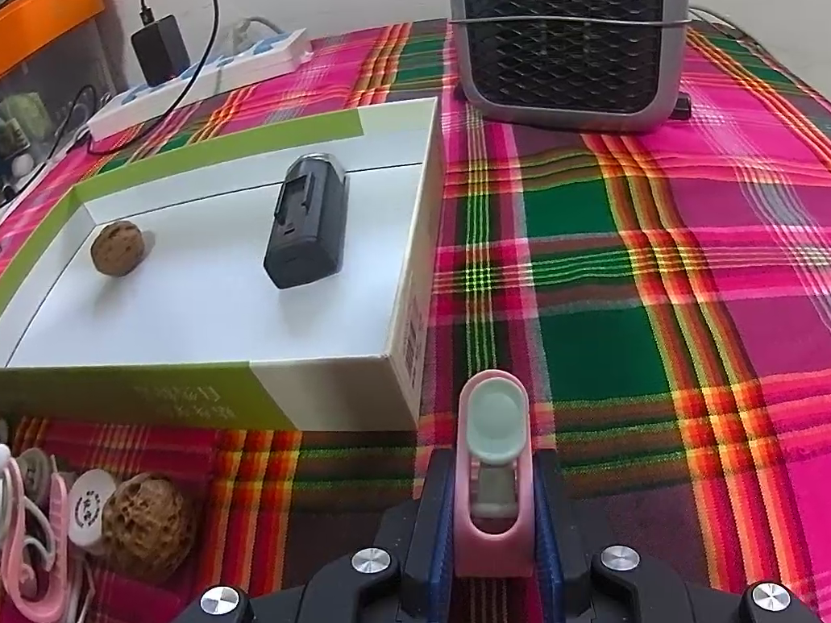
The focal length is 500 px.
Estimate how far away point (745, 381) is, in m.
0.14
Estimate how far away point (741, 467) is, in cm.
12.3
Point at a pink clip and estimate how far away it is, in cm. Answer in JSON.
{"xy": [484, 554], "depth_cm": 10.2}
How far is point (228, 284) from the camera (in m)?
0.19
